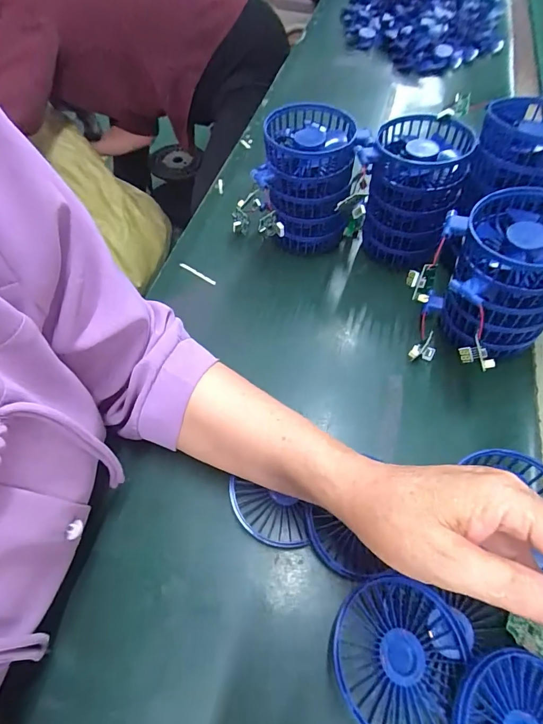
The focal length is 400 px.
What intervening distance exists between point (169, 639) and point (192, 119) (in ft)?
3.796

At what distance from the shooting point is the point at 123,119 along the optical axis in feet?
3.539

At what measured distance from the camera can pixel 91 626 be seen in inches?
11.09

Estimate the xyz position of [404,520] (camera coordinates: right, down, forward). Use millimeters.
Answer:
(66, 78, 199)

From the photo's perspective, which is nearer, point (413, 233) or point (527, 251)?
point (527, 251)

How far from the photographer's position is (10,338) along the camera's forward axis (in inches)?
7.81

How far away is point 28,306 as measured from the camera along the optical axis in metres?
0.209

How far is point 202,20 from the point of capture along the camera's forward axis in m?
0.865

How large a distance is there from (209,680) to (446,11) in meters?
1.054

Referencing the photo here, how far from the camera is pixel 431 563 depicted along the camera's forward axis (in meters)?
0.189

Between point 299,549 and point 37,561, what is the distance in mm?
174

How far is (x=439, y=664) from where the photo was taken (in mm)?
255

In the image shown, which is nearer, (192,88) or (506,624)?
(506,624)

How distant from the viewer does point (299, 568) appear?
0.982ft

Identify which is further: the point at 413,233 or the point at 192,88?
the point at 192,88

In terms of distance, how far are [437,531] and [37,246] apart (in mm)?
237

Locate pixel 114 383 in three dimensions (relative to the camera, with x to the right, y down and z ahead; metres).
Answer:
(-0.113, 0.016, 0.291)

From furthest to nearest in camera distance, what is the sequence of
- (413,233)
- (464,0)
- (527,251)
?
(464,0) > (413,233) > (527,251)

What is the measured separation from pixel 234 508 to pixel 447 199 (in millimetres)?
333

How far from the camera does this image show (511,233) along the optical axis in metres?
0.312

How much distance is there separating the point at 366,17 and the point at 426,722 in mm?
1023

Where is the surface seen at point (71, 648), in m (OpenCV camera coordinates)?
(-0.137, 0.196, 0.276)

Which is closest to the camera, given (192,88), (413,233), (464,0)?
(413,233)
